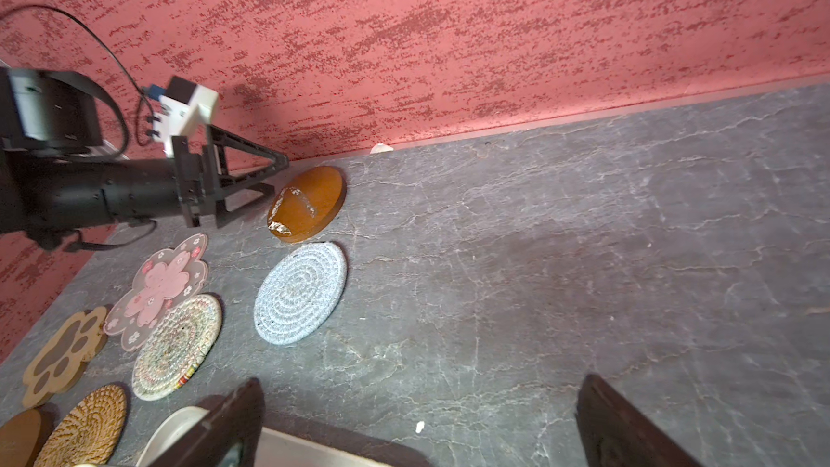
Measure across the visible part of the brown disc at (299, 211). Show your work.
True size: about 10.8 cm
Edge pixels: (274, 235), (340, 174)
Apparent size = sqrt((340 - 274)^2 + (235 - 174)^2) = 90 px
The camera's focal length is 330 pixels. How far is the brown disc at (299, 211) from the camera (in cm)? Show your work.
Distance = focal length * true size / apparent size = 330 * 10.8 / 90 = 39.6 cm
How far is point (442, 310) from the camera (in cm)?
27.0
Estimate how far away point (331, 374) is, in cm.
27.4
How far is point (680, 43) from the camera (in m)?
0.29
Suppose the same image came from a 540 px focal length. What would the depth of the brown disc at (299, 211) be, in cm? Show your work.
Distance = focal length * true size / apparent size = 540 * 10.8 / 90 = 64.8 cm
